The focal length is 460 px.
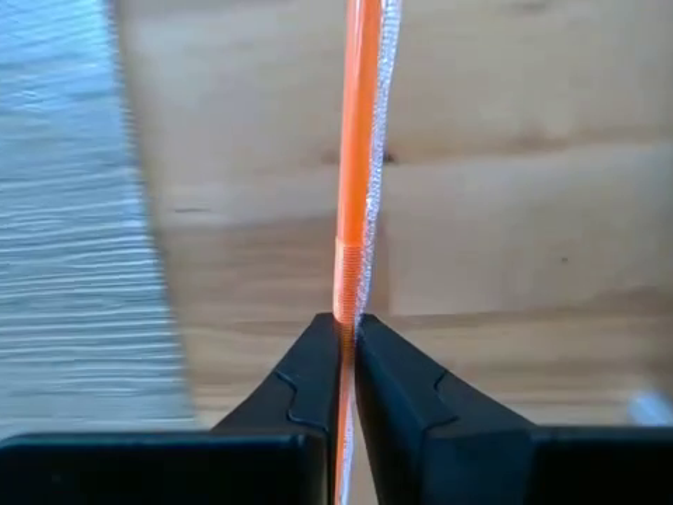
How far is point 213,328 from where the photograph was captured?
0.444 feet

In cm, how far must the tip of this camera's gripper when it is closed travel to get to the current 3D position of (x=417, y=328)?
2.5

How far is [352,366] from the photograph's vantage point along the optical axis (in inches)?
3.91

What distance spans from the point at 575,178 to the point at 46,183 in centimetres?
14.5

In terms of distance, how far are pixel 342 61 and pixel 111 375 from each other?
12.0cm

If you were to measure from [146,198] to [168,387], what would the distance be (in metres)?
0.061

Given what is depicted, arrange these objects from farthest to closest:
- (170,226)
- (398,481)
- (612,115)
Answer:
(170,226) → (612,115) → (398,481)

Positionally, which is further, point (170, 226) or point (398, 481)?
point (170, 226)

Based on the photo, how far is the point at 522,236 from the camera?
0.385 feet

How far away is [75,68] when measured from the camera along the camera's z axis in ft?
0.399

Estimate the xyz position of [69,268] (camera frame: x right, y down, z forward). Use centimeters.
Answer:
(-8.4, 0.5, 13.7)

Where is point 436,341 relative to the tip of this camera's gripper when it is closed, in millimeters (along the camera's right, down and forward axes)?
(24, 5, 17)

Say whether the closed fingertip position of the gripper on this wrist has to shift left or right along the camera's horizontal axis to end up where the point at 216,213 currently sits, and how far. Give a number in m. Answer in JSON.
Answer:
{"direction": "left", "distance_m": 0.037}

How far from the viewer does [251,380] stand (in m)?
0.138

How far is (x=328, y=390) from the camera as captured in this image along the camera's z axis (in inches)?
2.70

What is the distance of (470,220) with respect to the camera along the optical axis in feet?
0.387

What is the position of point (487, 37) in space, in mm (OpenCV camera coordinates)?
(35, -50, 107)

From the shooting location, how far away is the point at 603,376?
0.123m

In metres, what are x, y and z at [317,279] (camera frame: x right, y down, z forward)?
(-0.006, 0.008, 0.127)

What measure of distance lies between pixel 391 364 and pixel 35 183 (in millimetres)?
121

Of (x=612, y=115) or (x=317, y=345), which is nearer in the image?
(x=317, y=345)

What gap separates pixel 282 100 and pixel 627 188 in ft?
0.282

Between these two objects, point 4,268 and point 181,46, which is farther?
point 4,268

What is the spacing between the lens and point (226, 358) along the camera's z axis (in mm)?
137

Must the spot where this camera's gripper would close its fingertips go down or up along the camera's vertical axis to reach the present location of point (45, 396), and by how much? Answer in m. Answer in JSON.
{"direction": "down", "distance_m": 0.031}

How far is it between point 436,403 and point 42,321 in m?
0.136

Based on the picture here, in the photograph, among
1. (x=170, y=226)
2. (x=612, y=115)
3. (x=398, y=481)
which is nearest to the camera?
(x=398, y=481)
